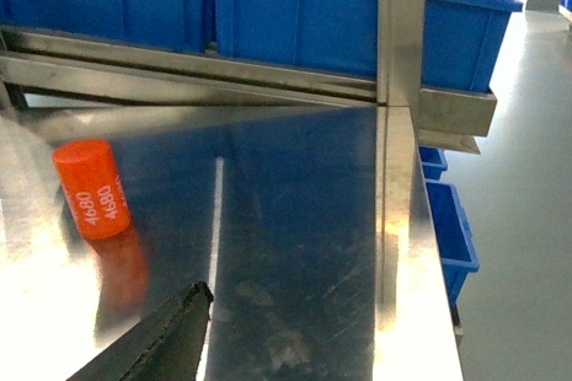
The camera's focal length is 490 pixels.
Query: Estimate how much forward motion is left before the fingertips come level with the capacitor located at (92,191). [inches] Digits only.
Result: 12
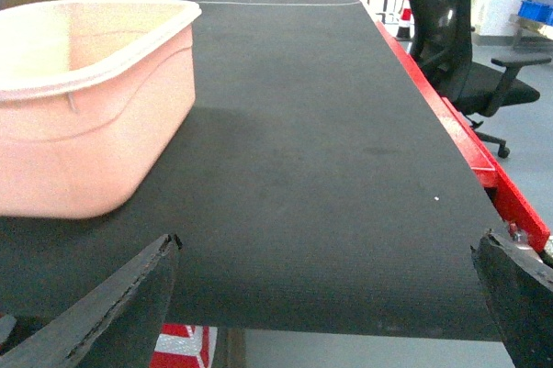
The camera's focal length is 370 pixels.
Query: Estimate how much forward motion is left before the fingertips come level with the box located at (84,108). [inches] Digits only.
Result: 7
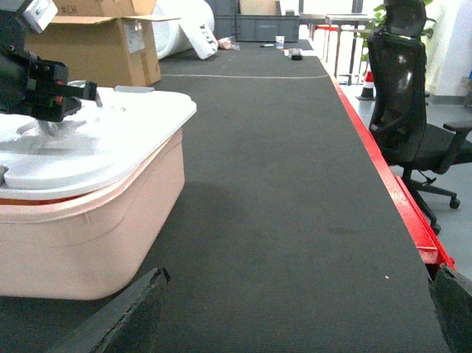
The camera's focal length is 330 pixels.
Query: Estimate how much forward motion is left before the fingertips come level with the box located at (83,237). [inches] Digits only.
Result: 6
